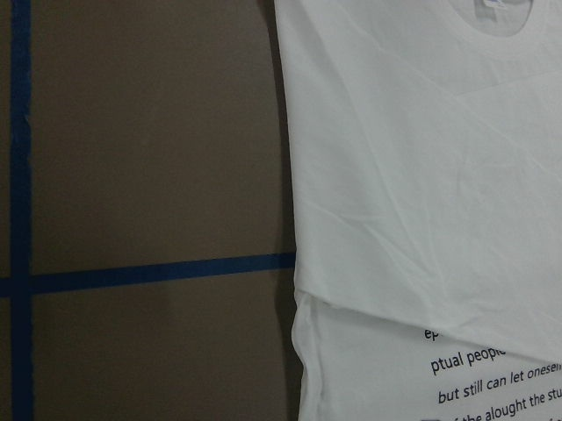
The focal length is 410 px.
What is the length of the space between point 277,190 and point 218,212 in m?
0.04

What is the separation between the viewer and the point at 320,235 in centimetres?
27.5

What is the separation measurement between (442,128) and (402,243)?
0.11 metres

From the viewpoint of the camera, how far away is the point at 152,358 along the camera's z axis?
224mm

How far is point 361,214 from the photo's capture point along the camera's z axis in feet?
0.96

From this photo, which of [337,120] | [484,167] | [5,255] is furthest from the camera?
[484,167]

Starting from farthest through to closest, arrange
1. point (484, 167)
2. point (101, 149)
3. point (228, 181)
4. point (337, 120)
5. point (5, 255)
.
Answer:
point (484, 167), point (337, 120), point (228, 181), point (101, 149), point (5, 255)

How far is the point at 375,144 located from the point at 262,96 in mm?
93

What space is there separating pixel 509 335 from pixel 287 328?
18.9cm

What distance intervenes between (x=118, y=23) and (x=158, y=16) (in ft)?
0.09

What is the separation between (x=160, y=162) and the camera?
24.9 centimetres

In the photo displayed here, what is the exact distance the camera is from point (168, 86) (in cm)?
26.1

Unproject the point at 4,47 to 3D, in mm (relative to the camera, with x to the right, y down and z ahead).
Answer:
(-156, -94, 229)

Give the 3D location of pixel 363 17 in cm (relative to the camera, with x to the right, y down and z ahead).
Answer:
(6.7, -16.1, 33.6)

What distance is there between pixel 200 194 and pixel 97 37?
11.5 centimetres

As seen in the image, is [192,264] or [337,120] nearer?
[192,264]

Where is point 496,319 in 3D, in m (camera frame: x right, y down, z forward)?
(0.169, 0.084, 0.320)

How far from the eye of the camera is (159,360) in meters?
0.23

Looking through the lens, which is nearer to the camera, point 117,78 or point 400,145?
point 117,78

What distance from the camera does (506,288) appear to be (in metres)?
0.33

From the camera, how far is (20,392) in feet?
0.65

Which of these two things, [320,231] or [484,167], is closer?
[320,231]

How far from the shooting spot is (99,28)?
252mm
